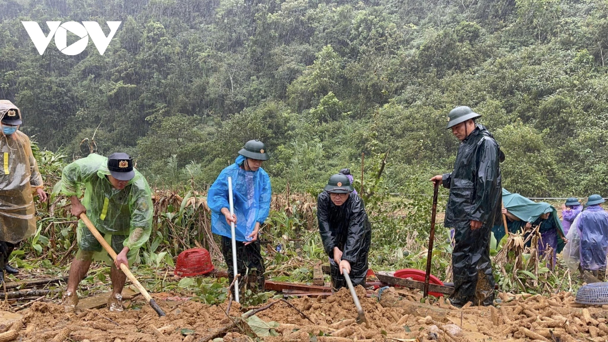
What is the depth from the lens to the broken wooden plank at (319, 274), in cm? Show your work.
Edges: (318, 260), (318, 285)
Real size across the line of sight ≈ 24.9 cm
Size in pixels = 285 - 260 = 25 px
Focal length ≈ 460 px
Distance = focal length * real size / size in pixels = 460 * 24.9 / 25 = 458.2 cm
